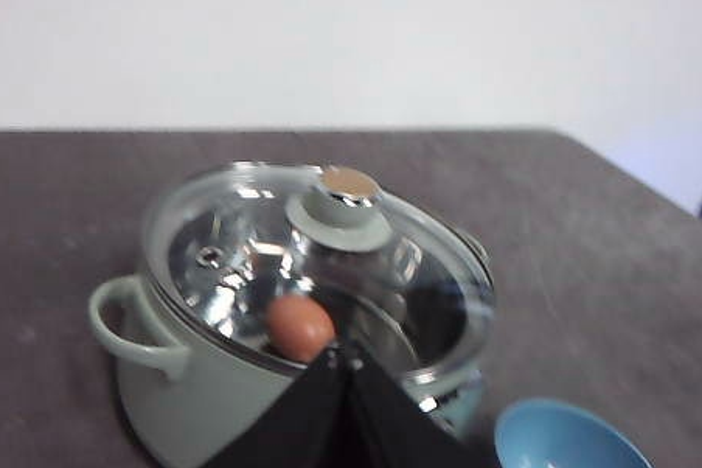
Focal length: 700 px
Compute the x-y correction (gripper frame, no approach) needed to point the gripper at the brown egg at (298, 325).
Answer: It's 33 mm to the left and 184 mm down.
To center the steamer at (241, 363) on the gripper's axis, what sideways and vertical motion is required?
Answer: Aligning the claw with the steamer at (241, 363) in the tool frame takes 54 mm to the left and 129 mm down.
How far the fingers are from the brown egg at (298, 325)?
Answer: 395 mm from the fingertips.
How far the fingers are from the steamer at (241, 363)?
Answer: 251 mm from the fingertips.
